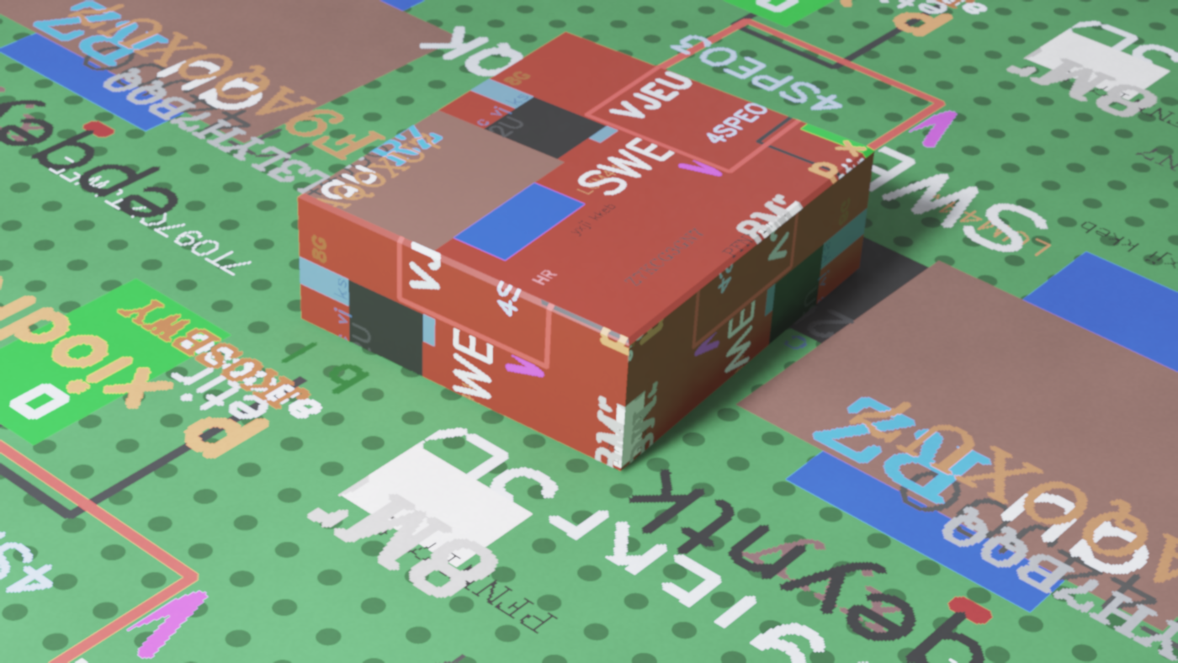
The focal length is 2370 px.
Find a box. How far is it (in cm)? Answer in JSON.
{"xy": [584, 243], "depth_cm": 41.9}
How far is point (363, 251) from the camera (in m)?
0.425
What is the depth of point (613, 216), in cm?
42.6
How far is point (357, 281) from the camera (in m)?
0.429
